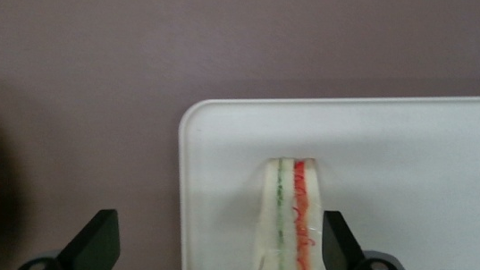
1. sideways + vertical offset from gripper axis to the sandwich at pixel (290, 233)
0.049 m to the right and 0.083 m down in the gripper frame.
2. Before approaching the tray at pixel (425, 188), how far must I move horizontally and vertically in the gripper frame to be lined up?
The alignment correction needed for the tray at pixel (425, 188) in the tool frame is 0.193 m to the right and 0.064 m down.
